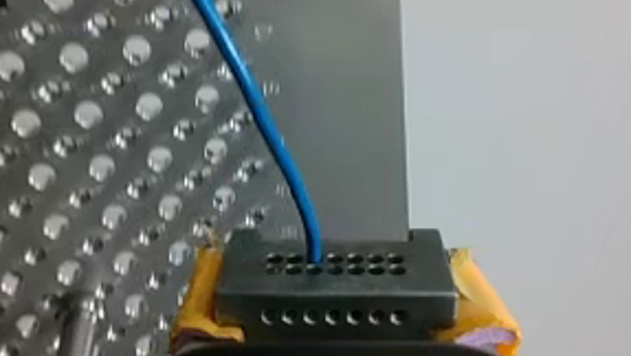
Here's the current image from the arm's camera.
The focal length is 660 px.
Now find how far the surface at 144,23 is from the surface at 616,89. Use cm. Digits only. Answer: 68.1
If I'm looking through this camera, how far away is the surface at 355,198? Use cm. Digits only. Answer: 26.0
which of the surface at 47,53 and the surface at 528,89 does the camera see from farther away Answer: surface at 528,89
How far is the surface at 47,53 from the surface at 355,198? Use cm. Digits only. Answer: 12.1
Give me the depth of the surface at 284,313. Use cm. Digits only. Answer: 11.0
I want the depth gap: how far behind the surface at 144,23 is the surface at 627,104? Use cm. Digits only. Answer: 56.4
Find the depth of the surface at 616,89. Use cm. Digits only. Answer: 76.4
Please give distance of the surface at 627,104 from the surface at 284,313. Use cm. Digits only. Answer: 77.7
